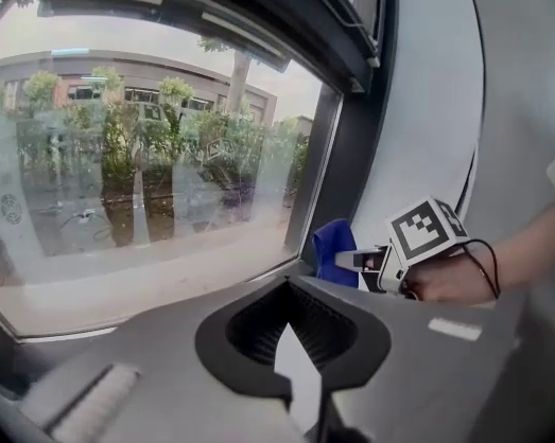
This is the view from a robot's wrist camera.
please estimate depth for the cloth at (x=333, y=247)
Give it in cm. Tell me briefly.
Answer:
Seen from the camera, the cloth at (x=333, y=247) lies at a depth of 26.7 cm.
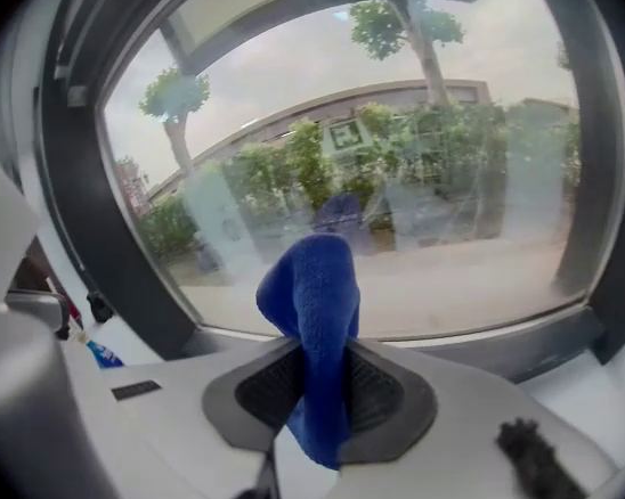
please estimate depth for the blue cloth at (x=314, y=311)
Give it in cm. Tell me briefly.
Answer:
Seen from the camera, the blue cloth at (x=314, y=311) lies at a depth of 9.2 cm.
